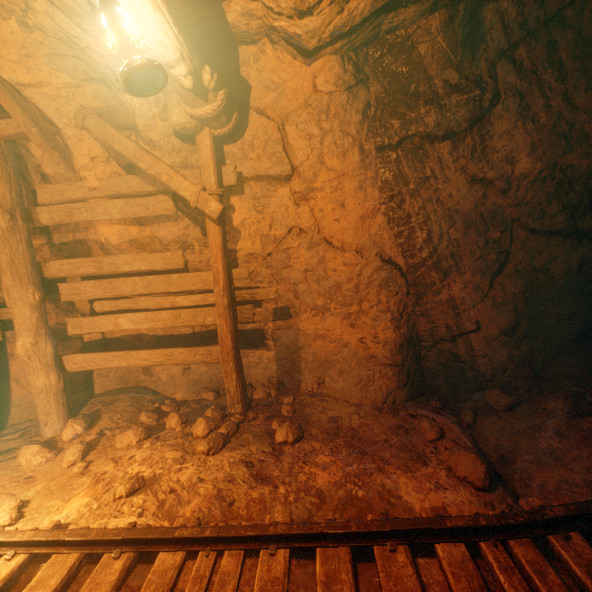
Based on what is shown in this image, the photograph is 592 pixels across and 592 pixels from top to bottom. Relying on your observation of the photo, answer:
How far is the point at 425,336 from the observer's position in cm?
423

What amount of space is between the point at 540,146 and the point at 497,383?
2936mm

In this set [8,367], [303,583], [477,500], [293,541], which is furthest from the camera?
[8,367]

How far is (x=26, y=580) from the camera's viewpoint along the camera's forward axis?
222cm

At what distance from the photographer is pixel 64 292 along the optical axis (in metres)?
4.08

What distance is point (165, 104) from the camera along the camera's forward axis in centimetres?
336

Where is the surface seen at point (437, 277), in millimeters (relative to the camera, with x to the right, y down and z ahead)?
(1838, -247, 3857)

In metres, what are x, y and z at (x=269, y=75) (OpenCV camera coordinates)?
(-0.31, -2.62, 3.52)

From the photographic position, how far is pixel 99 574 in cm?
210

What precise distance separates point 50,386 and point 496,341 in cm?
589

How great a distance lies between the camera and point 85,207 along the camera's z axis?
3.86 m

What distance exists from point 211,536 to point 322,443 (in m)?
1.62

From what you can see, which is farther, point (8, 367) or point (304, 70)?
point (8, 367)

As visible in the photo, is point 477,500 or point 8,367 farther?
point 8,367

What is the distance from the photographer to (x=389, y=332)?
3965 millimetres

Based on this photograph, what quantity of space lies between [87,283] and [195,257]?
1462 millimetres

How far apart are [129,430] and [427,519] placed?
3460 mm

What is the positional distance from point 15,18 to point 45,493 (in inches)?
180

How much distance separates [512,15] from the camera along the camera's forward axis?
3.30 metres

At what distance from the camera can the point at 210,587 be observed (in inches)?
79.3

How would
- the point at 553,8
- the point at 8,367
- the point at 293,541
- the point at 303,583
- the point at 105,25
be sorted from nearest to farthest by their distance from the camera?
the point at 105,25 < the point at 303,583 < the point at 293,541 < the point at 553,8 < the point at 8,367

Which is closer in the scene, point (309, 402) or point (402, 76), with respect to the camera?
point (402, 76)

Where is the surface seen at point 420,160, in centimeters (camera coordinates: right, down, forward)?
(154, -168, 368)
